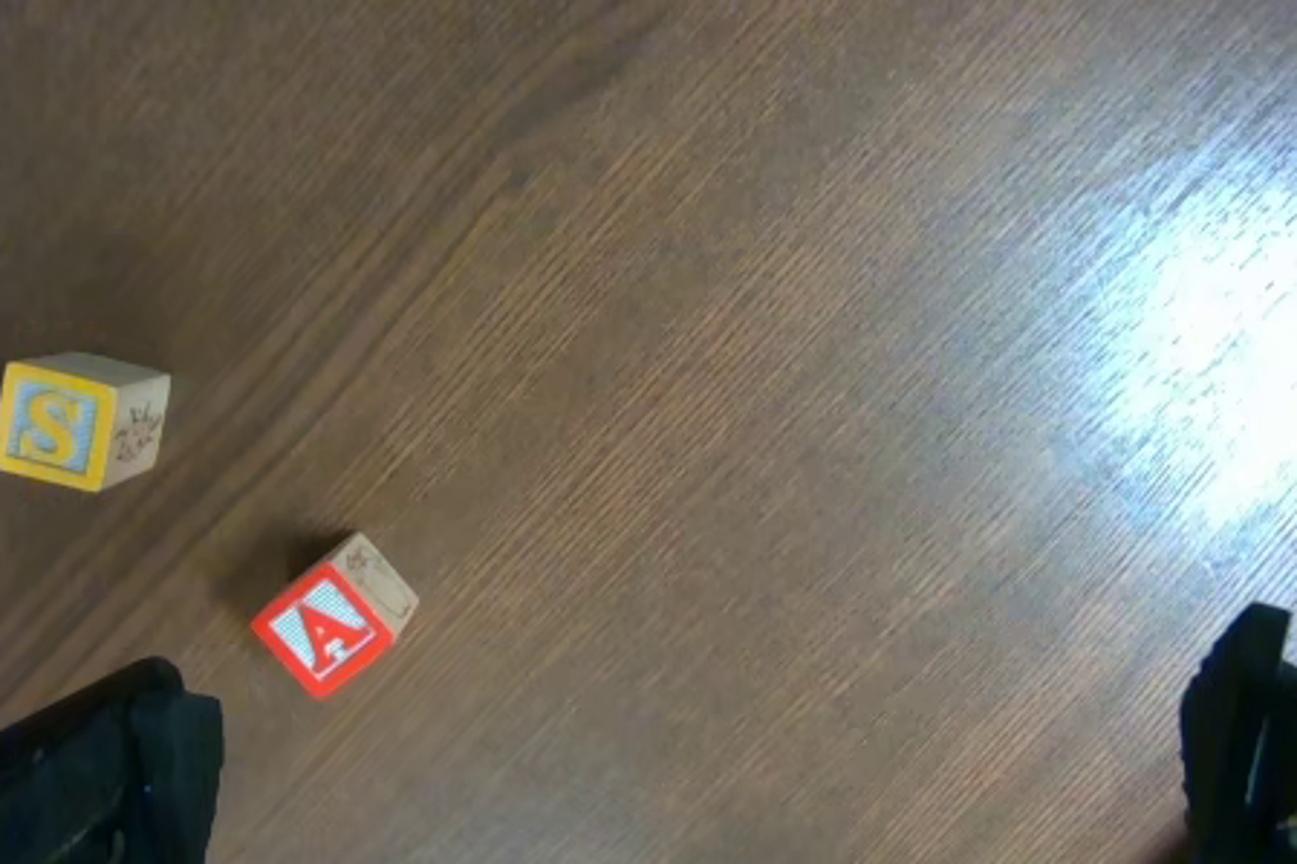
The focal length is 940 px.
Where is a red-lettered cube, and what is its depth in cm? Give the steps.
Pixel: (330, 625)
Endpoints: (286, 663), (394, 571)
Size in pixels = √((394 - 286)² + (663 - 571)²) = 142 px
Real size ≈ 3.9 cm
Distance = focal length × real size / size in pixels = 940 × 3.9 / 142 = 25.8 cm
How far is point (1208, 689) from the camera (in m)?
0.089
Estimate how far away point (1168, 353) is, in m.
0.290
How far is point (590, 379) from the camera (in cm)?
28.6
